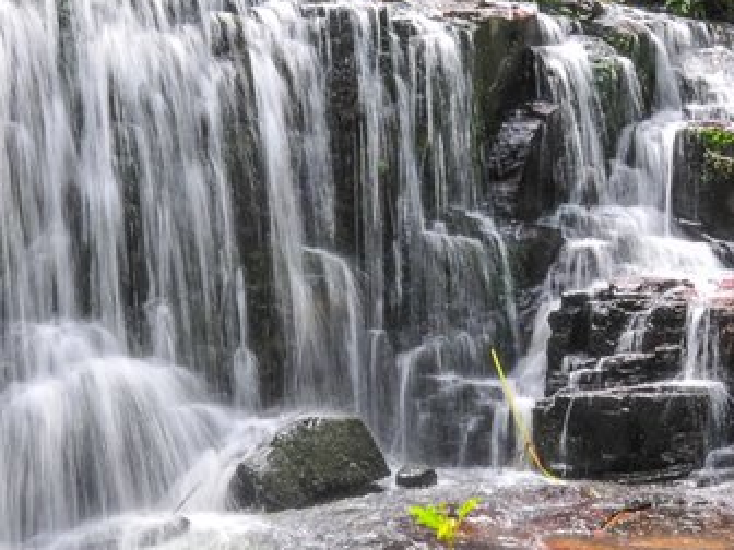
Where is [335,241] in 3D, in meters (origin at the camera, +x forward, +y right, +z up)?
(11.55, -0.30, 0.32)

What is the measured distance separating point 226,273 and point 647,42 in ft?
19.0

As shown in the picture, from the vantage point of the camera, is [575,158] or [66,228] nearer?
[66,228]

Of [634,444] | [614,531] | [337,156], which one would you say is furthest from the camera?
[337,156]

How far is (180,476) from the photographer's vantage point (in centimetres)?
966

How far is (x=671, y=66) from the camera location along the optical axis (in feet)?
45.6

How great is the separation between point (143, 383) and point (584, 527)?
3.85 meters

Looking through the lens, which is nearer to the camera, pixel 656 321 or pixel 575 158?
pixel 656 321

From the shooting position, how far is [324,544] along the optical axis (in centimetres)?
788

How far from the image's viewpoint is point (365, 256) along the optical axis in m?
11.6

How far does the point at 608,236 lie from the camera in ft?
39.0

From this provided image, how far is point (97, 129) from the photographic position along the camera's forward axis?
34.8 ft

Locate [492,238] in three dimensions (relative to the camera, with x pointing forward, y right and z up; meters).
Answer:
(11.82, 1.22, 0.35)

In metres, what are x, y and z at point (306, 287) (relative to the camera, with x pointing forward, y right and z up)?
(11.21, -0.55, -0.12)

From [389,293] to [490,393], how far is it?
1450 millimetres

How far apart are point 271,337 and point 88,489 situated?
2.34 meters

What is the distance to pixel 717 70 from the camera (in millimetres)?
14040

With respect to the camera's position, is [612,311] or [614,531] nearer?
[614,531]

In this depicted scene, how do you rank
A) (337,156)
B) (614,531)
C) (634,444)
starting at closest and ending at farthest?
(614,531) < (634,444) < (337,156)

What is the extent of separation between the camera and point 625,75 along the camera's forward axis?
512 inches

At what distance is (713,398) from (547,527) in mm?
2192

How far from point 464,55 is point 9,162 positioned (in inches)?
181

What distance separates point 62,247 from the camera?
10273 millimetres
